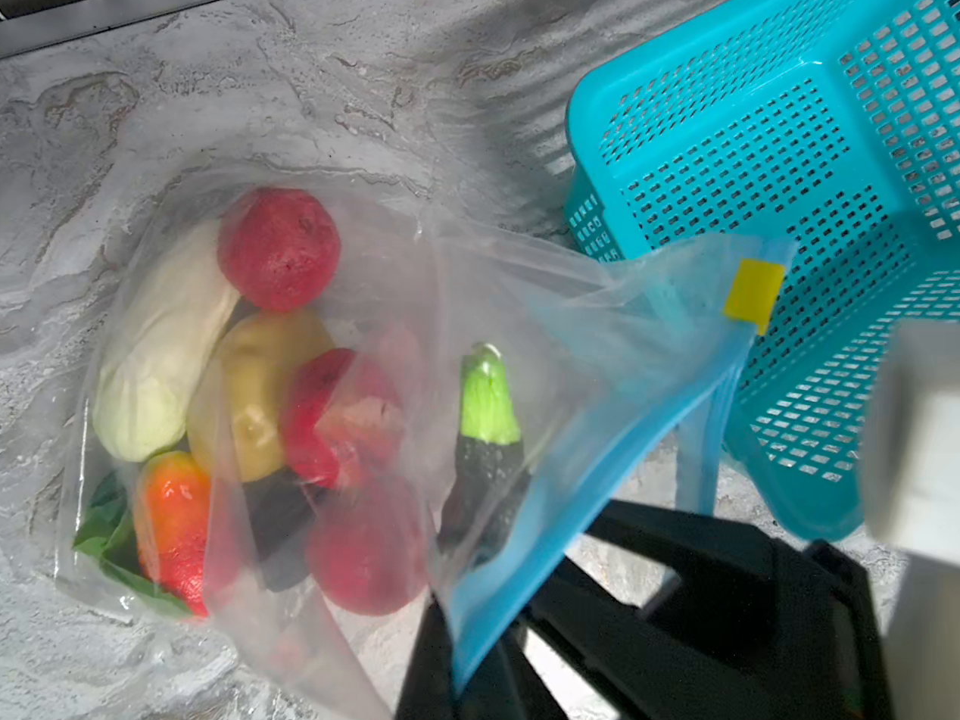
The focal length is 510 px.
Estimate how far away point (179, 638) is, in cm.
28.4
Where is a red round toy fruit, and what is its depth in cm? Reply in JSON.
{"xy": [277, 232], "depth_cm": 25.7}
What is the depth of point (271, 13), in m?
0.34
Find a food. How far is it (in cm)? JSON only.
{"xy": [161, 340], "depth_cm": 25.4}
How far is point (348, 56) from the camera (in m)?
0.35
